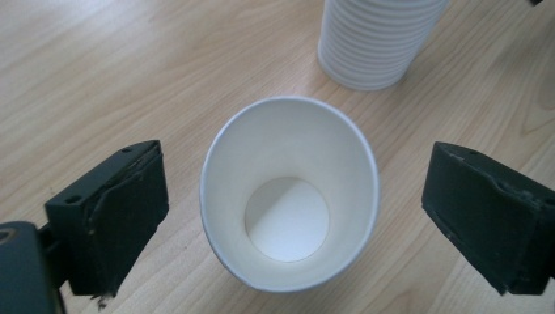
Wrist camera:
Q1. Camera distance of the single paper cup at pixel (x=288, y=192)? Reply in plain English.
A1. 188 mm from the camera.

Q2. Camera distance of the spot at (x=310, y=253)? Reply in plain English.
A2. 174 mm from the camera.

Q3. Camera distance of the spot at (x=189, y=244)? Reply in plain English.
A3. 178 mm from the camera.

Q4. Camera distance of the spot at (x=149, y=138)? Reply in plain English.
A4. 207 mm from the camera.

